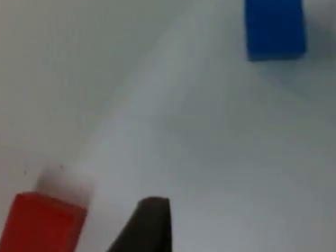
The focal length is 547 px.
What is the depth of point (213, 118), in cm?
29.0
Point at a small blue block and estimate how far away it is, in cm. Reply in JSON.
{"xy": [274, 25], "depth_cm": 27.0}
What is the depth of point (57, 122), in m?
0.292
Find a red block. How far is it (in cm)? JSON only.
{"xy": [40, 231], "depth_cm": 25.5}
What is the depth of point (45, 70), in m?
0.296
